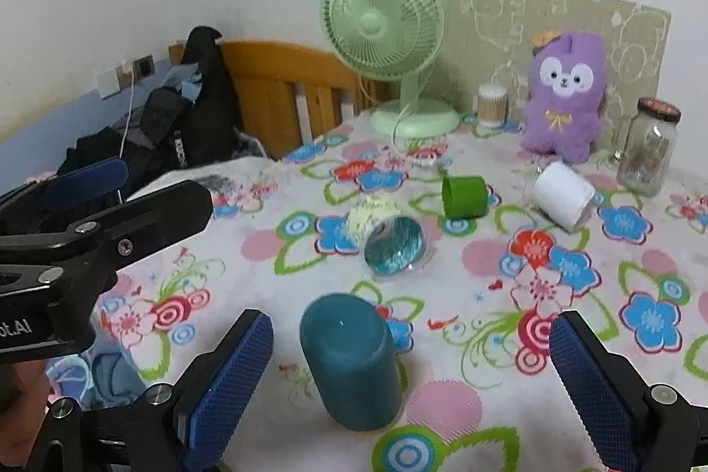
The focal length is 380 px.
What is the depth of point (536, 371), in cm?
30.1
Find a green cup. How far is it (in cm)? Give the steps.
Pixel: (463, 193)
Opposite edges: (465, 176), (465, 218)
Span in the image = 218 - 176 = 42 px
Physical span ≈ 5.2 cm
Depth = focal length · physical span / span in the image = 380 · 5.2 / 42 = 47.0 cm
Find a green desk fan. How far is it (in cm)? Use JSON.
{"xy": [380, 7], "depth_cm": 51.8}
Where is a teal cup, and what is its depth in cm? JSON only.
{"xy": [346, 339], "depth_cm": 21.1}
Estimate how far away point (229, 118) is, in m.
1.048
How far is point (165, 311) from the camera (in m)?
0.348
